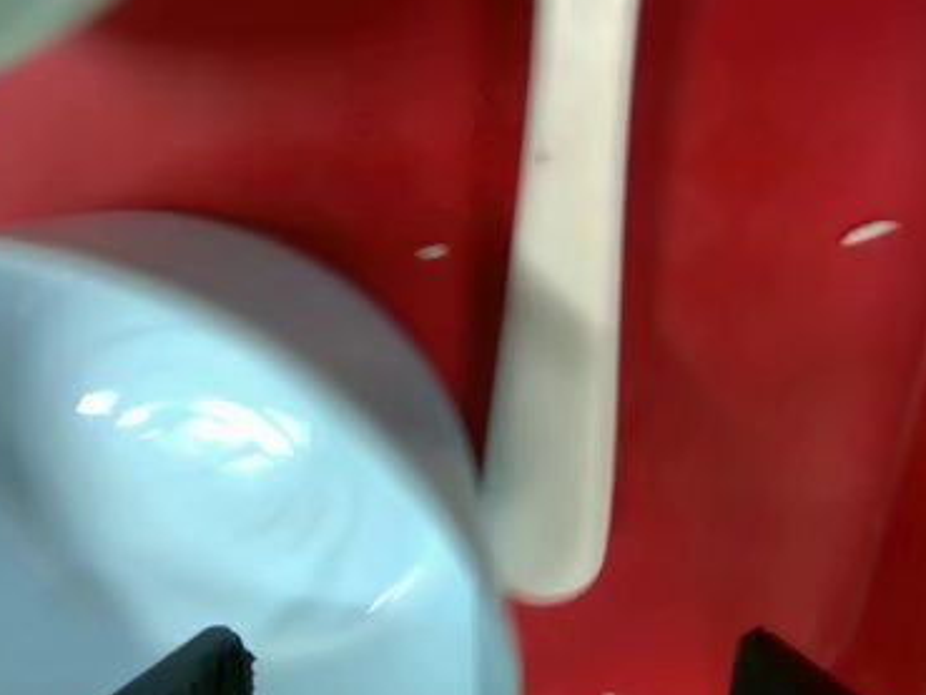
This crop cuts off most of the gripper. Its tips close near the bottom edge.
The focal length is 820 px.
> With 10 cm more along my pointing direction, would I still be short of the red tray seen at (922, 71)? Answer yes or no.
no
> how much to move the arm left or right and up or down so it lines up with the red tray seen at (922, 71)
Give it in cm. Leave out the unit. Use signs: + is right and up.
(+6.1, +6.2)
